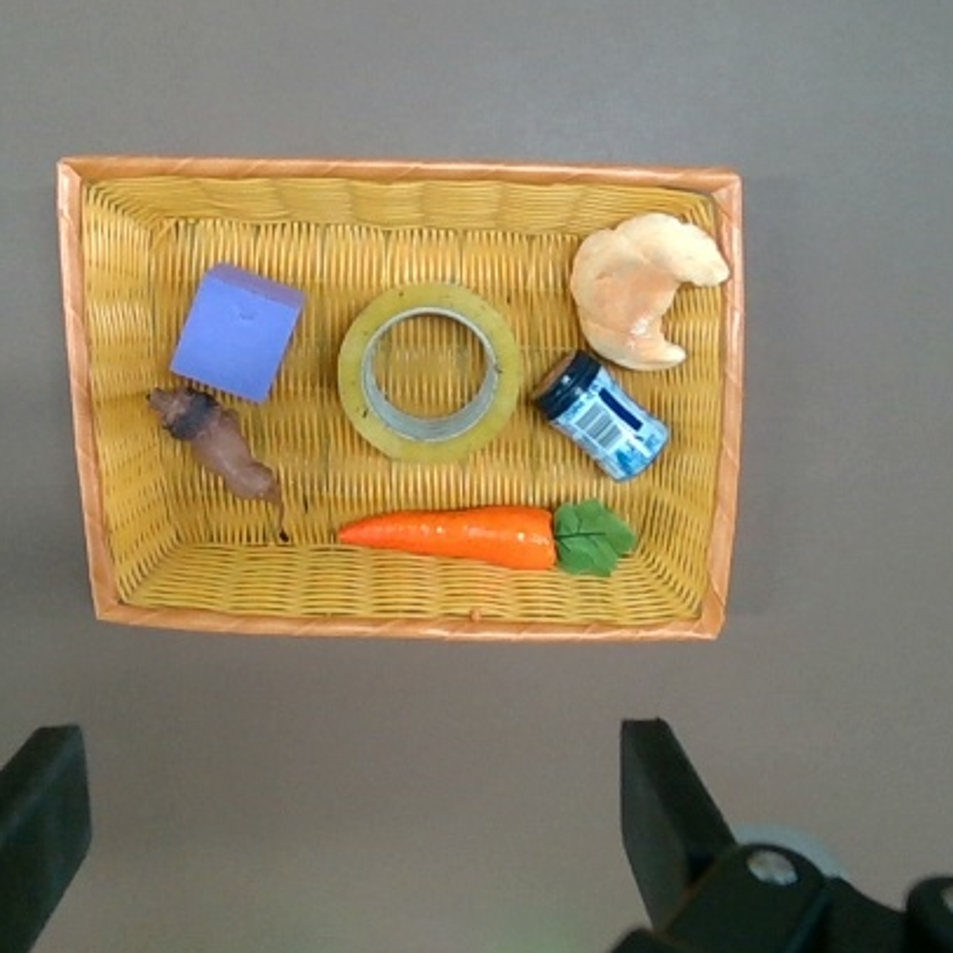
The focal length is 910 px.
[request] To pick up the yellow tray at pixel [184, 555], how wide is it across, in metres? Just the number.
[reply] 0.393
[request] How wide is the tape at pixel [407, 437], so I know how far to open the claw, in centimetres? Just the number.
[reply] 11.0
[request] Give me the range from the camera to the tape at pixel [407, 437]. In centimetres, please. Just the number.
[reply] 56.0
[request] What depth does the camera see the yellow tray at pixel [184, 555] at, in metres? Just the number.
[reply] 0.604
